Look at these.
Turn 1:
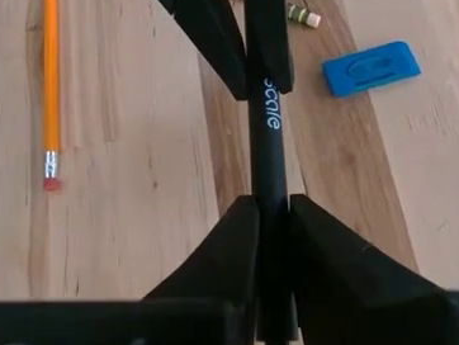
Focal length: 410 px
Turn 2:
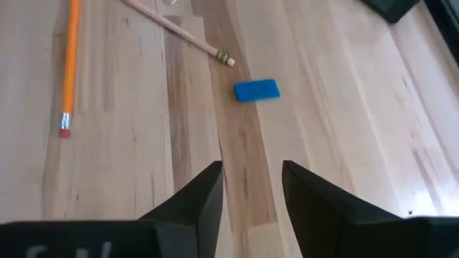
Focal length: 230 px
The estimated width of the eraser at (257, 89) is 1 inch.
